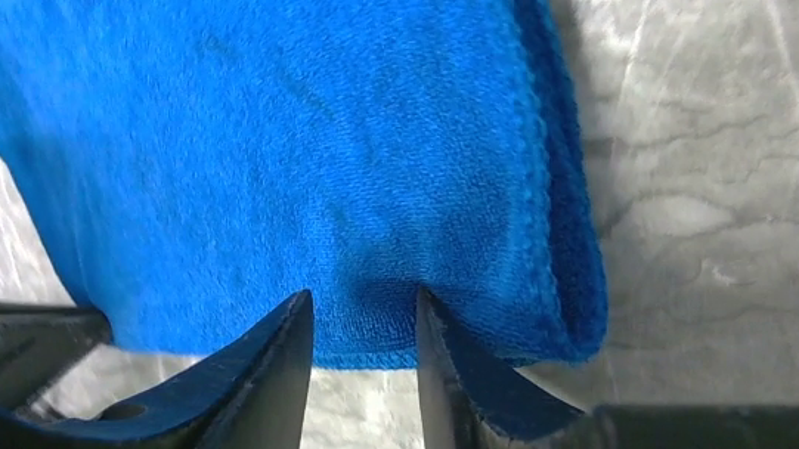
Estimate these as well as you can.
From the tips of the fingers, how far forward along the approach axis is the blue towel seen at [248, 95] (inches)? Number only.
2.0
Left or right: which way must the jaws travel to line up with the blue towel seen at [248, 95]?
left
